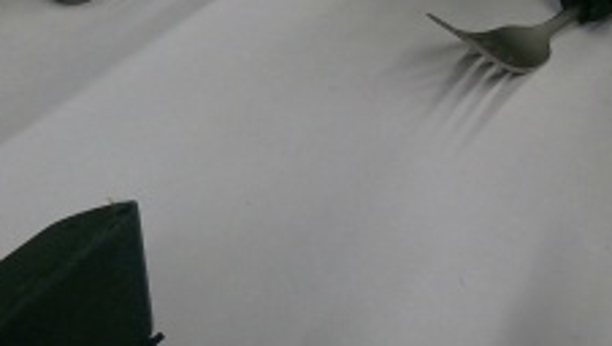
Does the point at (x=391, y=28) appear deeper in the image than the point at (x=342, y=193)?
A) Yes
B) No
A) Yes
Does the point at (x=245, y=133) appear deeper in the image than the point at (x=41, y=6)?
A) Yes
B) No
B) No
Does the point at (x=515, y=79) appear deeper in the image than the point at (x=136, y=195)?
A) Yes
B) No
A) Yes
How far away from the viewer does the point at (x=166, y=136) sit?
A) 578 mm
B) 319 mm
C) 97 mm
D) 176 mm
D) 176 mm
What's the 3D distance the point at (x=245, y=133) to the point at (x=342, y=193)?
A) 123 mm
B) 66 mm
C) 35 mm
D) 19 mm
C) 35 mm
